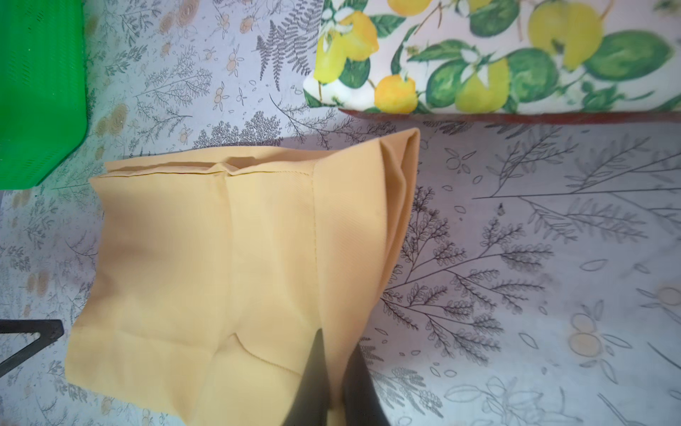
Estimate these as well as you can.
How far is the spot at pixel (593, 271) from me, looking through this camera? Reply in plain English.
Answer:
That's 12.8 cm.
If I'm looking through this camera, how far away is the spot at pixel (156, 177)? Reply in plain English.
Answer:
The depth is 26.0 cm.
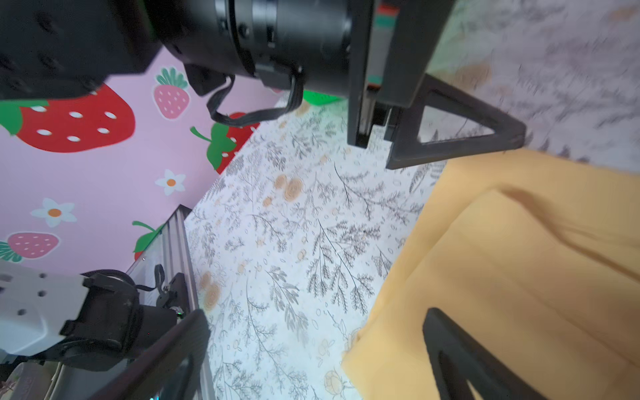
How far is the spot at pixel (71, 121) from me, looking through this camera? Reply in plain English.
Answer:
That's 41.4 cm.
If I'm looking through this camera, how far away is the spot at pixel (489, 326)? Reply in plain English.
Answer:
The depth is 15.9 cm.
